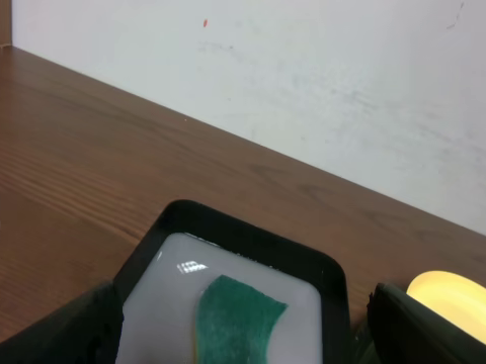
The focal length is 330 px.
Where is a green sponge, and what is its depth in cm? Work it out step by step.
Pixel: (238, 313)
Edges: (196, 314), (268, 340)
Size in pixels = sqrt((268 - 196)**2 + (340 - 314)**2) = 77 px
Physical size ~ 5.7 cm
Depth = focal length * physical size / size in pixels = 330 * 5.7 / 77 = 24.4 cm
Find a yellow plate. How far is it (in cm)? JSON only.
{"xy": [452, 294], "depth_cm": 36.5}
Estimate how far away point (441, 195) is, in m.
0.594
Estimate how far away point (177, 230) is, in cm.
34.2
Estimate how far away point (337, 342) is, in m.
0.272
